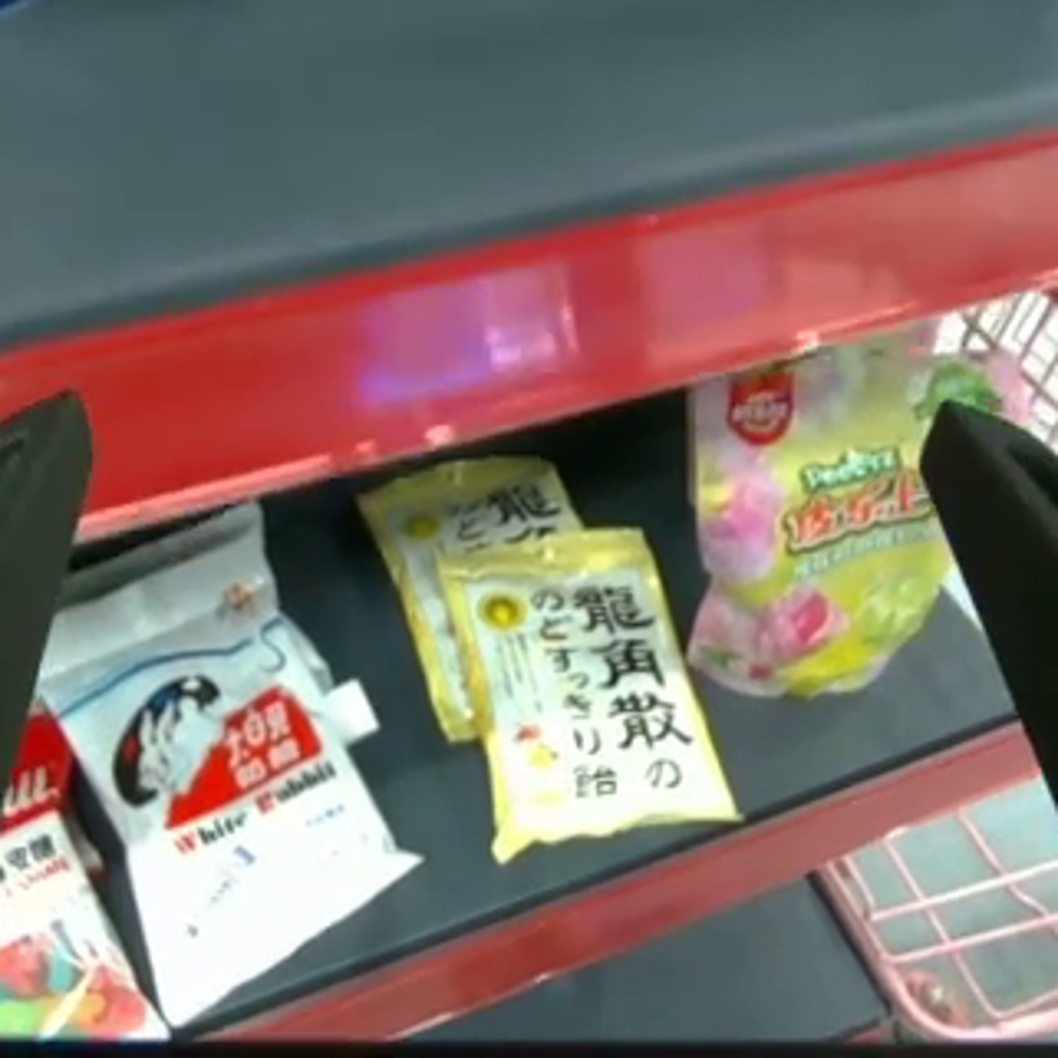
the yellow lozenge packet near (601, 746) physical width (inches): 5
